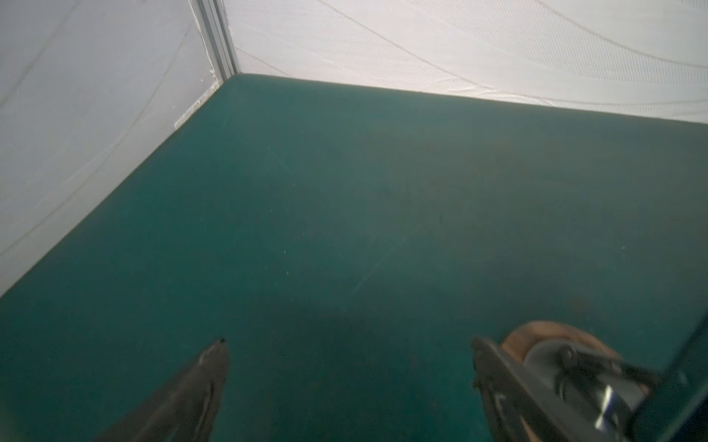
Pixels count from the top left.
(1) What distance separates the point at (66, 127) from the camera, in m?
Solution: 0.226 m
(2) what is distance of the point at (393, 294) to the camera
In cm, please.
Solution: 17.6 cm
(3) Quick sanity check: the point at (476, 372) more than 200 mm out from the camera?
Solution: No
